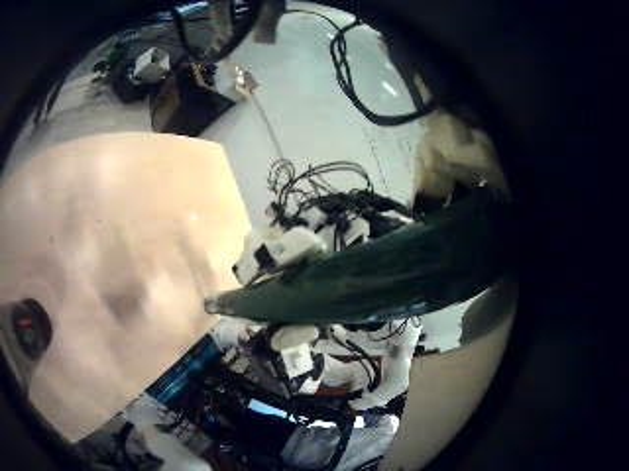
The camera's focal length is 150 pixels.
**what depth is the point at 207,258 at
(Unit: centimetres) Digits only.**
52.2

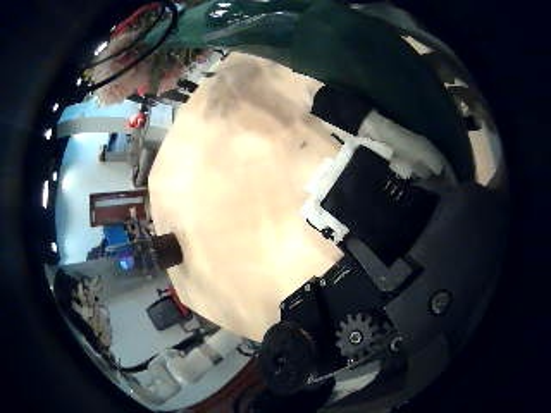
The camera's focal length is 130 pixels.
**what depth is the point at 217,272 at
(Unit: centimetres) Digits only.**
27.0

